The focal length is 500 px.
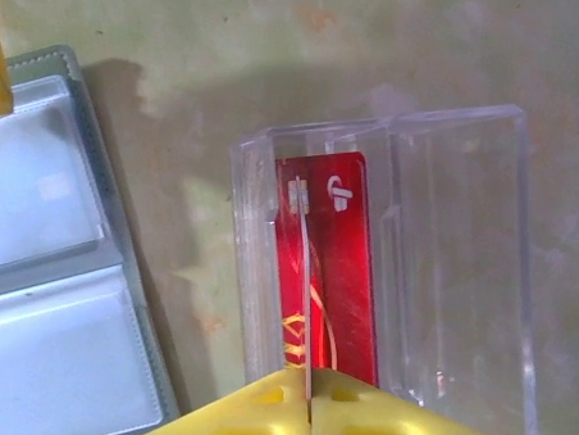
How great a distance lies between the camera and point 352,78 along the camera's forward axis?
0.605ft

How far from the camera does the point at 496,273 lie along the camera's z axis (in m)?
0.189

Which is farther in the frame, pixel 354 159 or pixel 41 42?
pixel 41 42

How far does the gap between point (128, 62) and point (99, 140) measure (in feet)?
0.103

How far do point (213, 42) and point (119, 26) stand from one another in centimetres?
3.6

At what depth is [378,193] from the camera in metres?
0.138

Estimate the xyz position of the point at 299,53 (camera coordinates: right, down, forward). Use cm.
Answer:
(0.4, -6.1, 18.4)

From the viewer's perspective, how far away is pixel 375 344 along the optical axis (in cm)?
14.6

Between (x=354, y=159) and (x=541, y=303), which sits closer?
(x=354, y=159)

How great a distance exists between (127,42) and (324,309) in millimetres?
123

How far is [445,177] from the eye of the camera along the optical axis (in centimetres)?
18.7

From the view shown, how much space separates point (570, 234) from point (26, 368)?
0.212m

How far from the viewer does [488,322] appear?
19.1 cm

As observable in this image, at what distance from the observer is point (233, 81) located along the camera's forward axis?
0.186 meters

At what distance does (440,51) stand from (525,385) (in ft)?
0.434

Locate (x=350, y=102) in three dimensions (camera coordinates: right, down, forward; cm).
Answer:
(2.3, -4.3, 18.5)

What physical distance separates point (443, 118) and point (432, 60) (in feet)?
0.072

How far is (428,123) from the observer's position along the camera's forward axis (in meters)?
0.185

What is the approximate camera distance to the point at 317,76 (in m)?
0.185

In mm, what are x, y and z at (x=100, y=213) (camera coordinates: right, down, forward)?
(-69, -1, 182)

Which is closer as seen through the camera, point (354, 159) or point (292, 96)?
point (354, 159)
